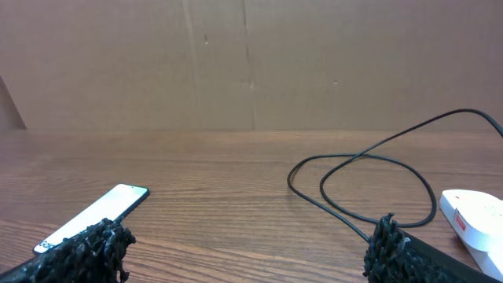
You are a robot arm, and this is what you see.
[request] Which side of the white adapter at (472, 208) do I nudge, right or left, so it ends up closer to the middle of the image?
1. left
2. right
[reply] 2
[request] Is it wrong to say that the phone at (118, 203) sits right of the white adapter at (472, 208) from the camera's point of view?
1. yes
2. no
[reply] 1
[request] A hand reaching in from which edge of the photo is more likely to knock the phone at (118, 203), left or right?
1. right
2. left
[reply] 2
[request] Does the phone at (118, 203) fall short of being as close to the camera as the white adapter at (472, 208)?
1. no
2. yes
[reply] 2
